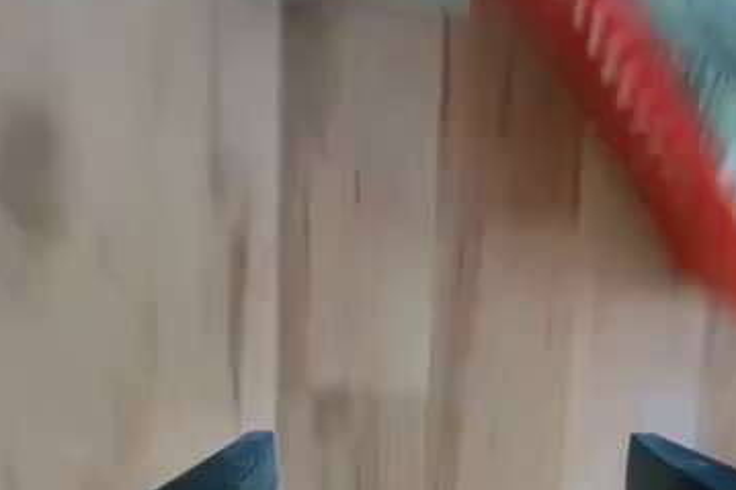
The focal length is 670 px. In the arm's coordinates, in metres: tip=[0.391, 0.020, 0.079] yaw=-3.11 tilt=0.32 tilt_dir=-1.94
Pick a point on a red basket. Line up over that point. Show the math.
Red basket: pixel (581, 11)
Spot straight below the gripper: (394, 388)
Gap right in the image: about 0.046 m
Gap up in the image: about 0.103 m
Image right, in the arm's axes = (cos(yaw), sin(yaw)) = (cos(-3.11), sin(-3.11)) = (-1.000, -0.032)
Image up, in the arm's axes = (-sin(yaw), cos(yaw)) = (0.032, -1.000)
Move = gap right * image right + gap up * image up = 0.046 * (-1.000, -0.032) + 0.103 * (0.032, -1.000) = (-0.043, -0.104) m
New position = tip + move = (0.391, 0.020) + (-0.043, -0.104) = (0.348, -0.084) m
Distance to move = sqrt((-0.043)^2 + (-0.104)^2) = 0.113 m
Lined up before moving (within 0.02 m)? 0.113 >= 0.02, so no
